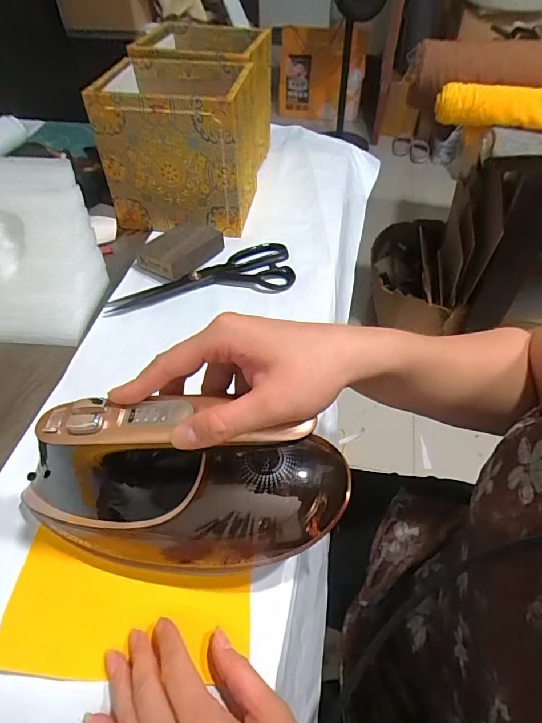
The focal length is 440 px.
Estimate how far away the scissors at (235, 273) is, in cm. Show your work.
Edges: (105, 305), (295, 279)
True size across the line of sight ≈ 24.4 cm
Apparent size = √((295 − 105)² + (305 − 279)²) = 192 px
Distance = focal length × true size / apparent size = 440 × 24.4 / 192 = 55.9 cm
